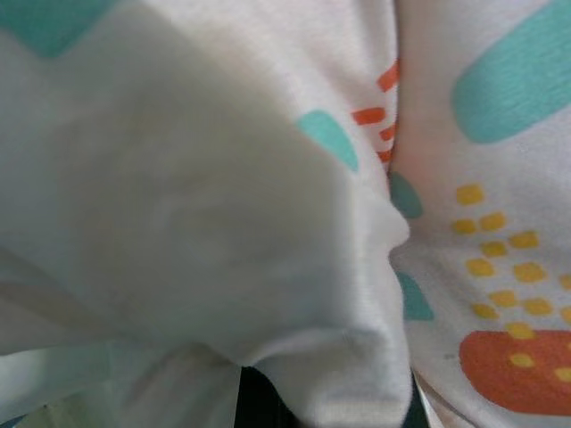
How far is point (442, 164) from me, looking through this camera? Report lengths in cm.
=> That's 6.9 centimetres.
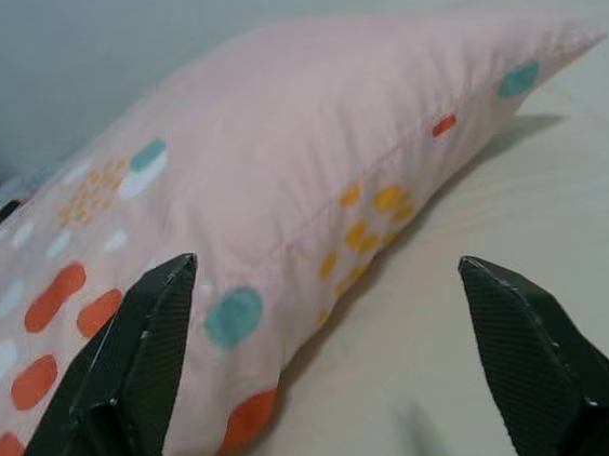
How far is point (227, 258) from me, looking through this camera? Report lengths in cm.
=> That's 20.6 centimetres.
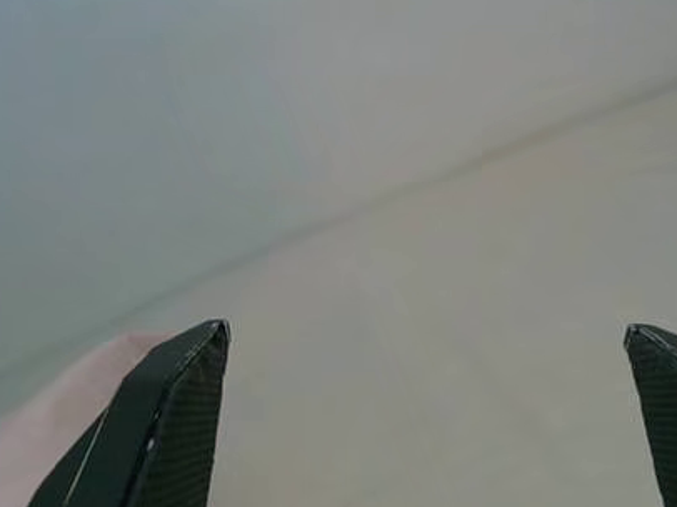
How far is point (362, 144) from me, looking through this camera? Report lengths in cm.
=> That's 85.9 centimetres.
